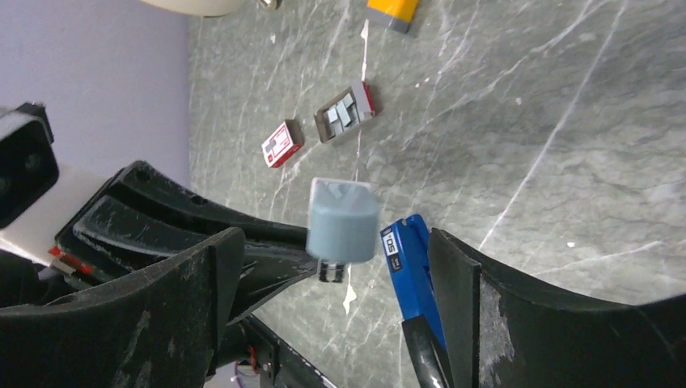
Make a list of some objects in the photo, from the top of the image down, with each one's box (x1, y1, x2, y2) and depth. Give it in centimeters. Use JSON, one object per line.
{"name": "open small box", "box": [315, 81, 376, 143], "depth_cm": 37.1}
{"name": "red and white box", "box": [262, 120, 303, 168], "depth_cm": 44.8}
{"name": "blue stapler", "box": [380, 214, 452, 388], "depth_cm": 30.4}

